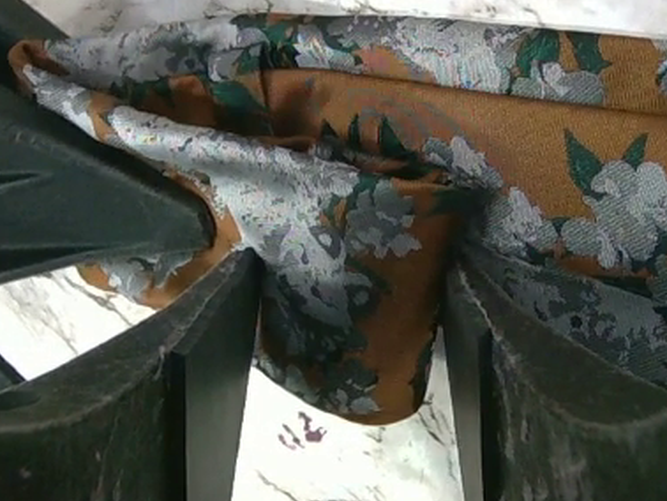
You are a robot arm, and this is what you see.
| distance from camera to the strip near x=641, y=173 (cm) | 11.6 |
| the strip near x=641, y=173 L/R | right |
